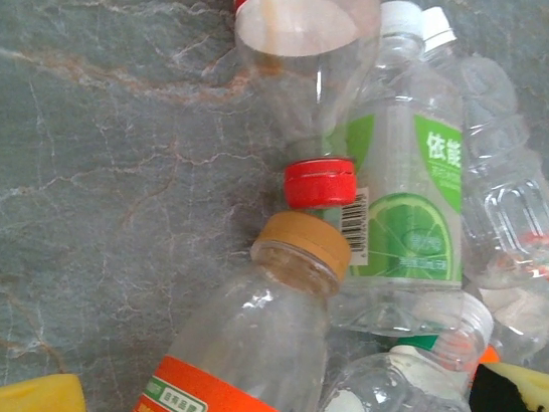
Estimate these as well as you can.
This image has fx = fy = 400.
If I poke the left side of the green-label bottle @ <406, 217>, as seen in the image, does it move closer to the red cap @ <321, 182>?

no

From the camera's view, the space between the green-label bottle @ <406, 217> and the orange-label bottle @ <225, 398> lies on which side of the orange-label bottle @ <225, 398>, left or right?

right

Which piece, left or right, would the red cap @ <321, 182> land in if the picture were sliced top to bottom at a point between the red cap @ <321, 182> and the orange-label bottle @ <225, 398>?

right

